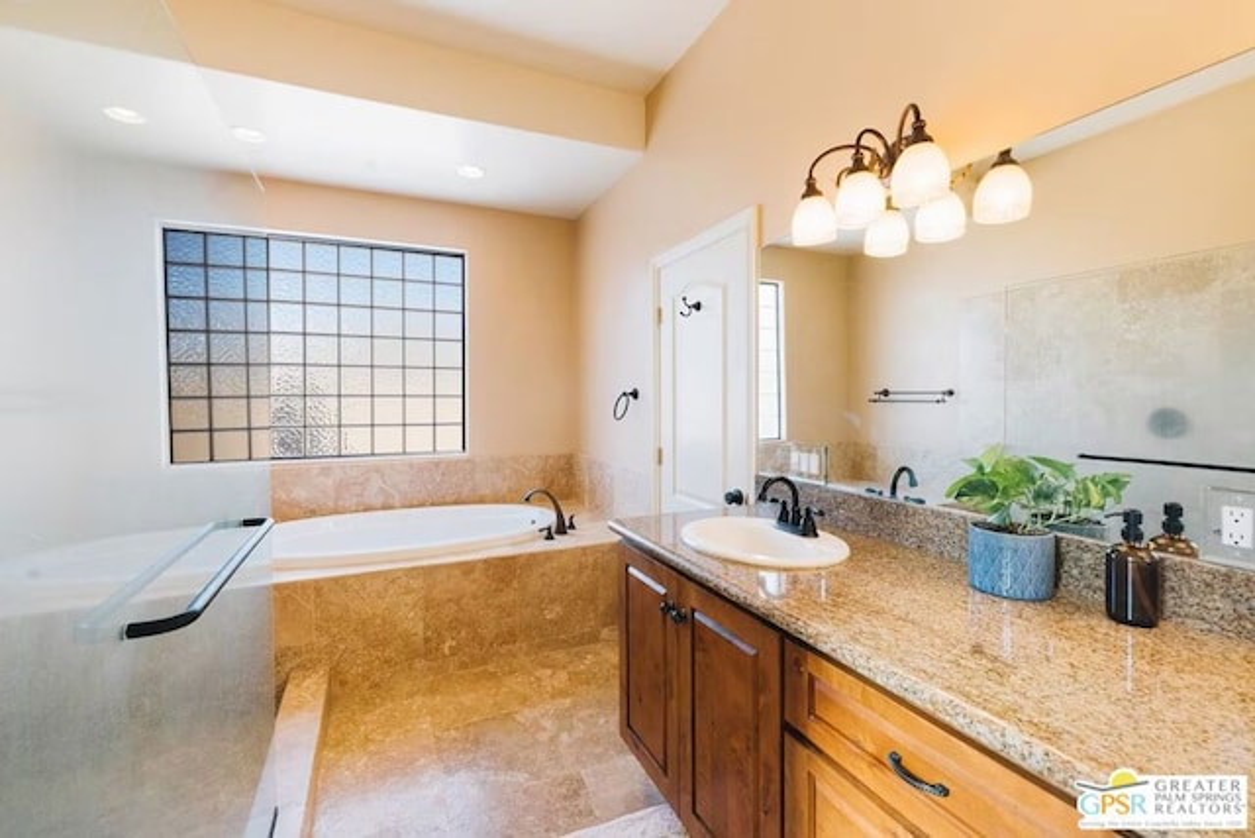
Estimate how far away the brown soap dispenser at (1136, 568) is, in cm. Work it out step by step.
Edges: (1133, 508), (1133, 627)
Actual span ≈ 21.4 cm
Span in pixels = 627 − 508 = 119 px
Focal length ≈ 540 px
Distance = focal length × actual span / span in pixels = 540 × 21.4 / 119 = 97.1 cm
